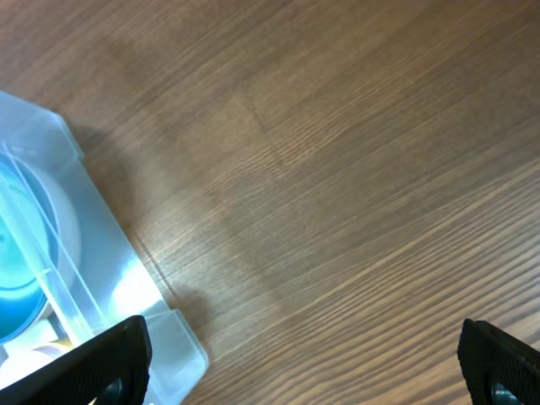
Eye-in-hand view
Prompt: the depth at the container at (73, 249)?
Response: 0.304 m.

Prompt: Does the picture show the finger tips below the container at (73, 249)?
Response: Yes.

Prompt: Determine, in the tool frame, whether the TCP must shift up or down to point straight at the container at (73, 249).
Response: Down.

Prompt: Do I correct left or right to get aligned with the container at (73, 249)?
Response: Left.

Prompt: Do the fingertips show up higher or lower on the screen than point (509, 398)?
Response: Higher.

